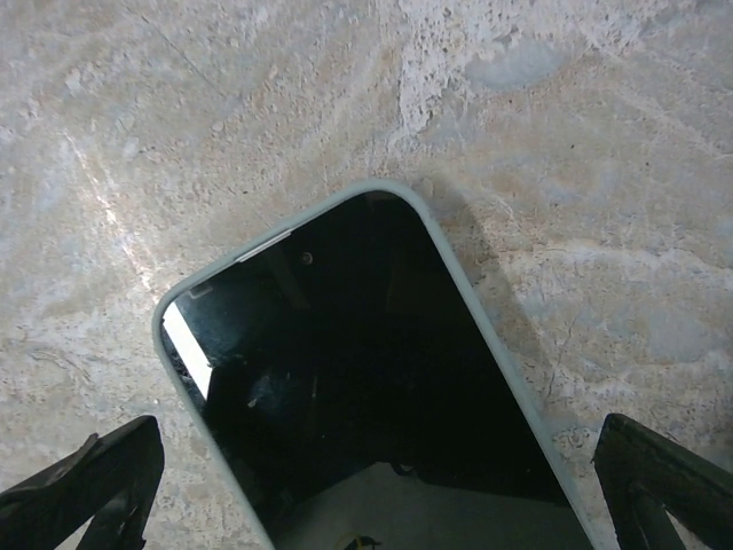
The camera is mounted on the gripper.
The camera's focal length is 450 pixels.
gripper-frame vertical shift to the phone seen at [337, 361]:
up by 0.4 inches
the phone seen at [337, 361] sideways correction:
left by 0.4 inches
the small white strip seen at [189, 350] lateral displacement from the jaws:
left by 1.8 inches
the small white strip seen at [189, 350] forward distance from tips along the approach axis:
0.7 inches
